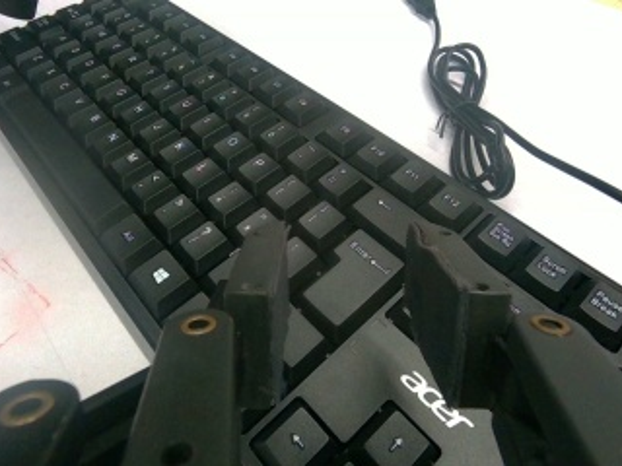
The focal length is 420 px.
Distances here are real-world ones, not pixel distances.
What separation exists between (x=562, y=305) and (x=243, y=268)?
0.366 ft

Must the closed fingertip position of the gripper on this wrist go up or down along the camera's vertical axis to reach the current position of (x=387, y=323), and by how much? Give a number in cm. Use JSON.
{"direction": "down", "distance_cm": 2.3}

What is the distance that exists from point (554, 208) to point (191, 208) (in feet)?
0.509

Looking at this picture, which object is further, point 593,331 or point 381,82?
point 381,82

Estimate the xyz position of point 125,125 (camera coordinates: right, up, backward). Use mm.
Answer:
(-88, 51, -200)

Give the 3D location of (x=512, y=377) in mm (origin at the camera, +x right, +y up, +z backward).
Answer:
(33, -24, -70)

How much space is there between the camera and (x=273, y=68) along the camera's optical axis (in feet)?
0.726

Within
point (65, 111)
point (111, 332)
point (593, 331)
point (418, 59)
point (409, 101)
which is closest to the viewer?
point (593, 331)

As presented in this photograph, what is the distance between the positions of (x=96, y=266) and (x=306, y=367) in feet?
0.290

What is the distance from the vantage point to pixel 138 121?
19.8 centimetres

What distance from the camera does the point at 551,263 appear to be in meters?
0.143

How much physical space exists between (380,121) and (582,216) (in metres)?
0.105

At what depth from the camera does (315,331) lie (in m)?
0.133

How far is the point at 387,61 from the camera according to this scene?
25.9 centimetres

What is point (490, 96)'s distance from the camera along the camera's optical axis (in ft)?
0.775

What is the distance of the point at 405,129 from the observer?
22.0cm

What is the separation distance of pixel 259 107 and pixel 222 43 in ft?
0.224

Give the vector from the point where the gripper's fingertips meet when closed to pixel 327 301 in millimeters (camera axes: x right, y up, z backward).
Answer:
(-3, -16, -26)

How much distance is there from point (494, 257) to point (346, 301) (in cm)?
5.5

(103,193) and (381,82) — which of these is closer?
(103,193)

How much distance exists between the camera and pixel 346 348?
5.22 inches

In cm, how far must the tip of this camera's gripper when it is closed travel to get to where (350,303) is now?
3.0

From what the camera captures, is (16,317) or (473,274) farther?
(16,317)

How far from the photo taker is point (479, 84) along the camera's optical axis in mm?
225

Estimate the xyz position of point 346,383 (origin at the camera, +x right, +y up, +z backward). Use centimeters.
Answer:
(1.1, -4.5, -12.6)

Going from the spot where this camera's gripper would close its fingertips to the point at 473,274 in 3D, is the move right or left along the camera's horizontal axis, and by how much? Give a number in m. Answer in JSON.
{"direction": "right", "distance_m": 0.021}

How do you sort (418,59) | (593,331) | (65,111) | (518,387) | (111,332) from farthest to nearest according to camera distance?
(418,59) → (65,111) → (111,332) → (593,331) → (518,387)
